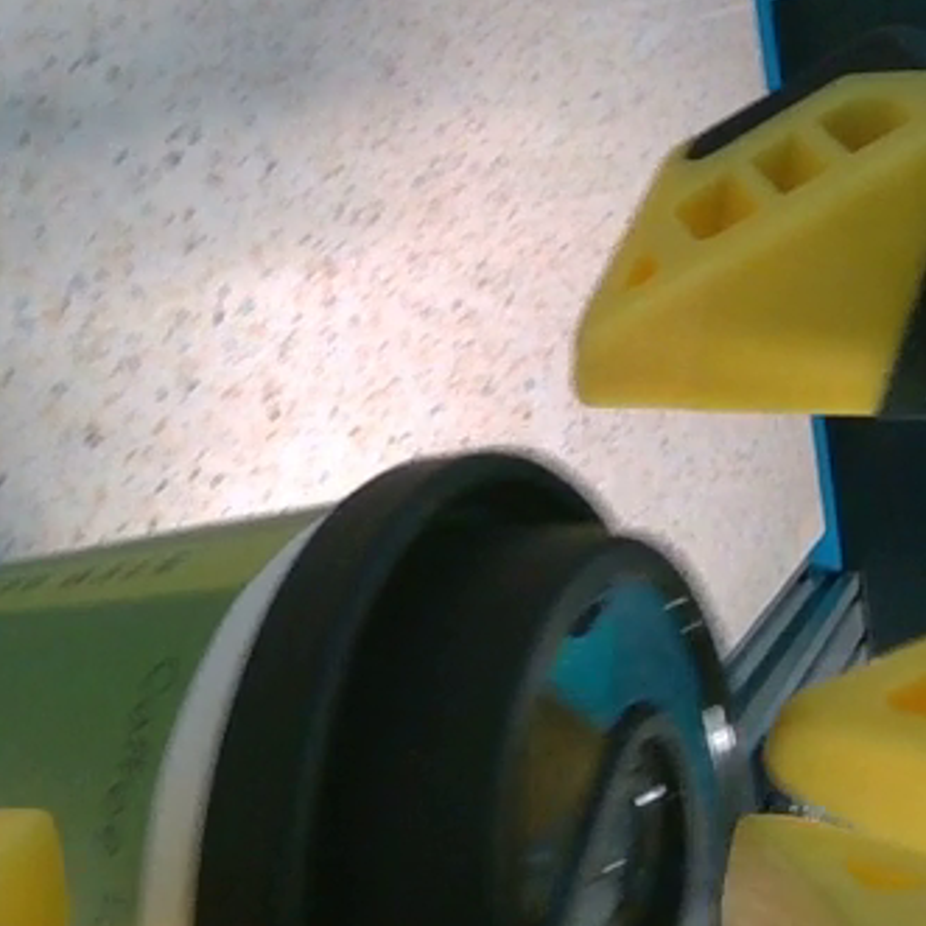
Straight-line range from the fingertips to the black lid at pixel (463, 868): 1.0 cm.
